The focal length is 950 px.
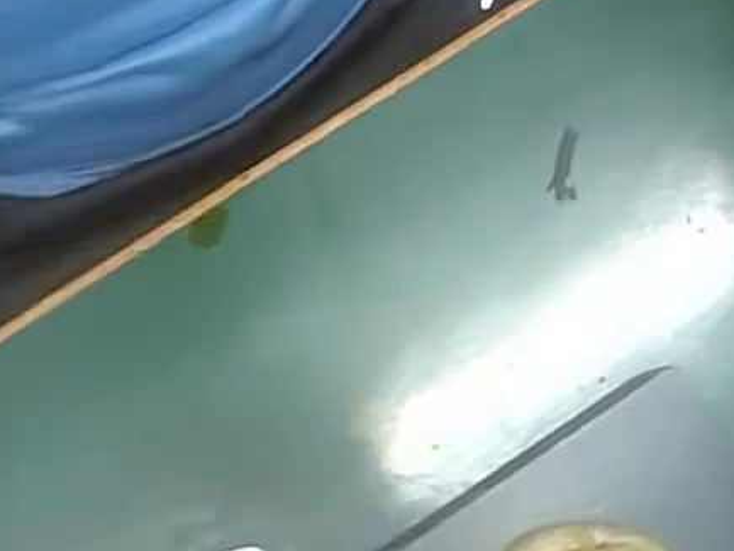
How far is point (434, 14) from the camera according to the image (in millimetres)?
477

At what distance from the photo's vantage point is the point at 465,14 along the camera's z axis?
0.486 metres

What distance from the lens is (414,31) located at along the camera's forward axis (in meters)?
0.469

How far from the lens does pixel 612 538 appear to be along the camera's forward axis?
0.223 metres
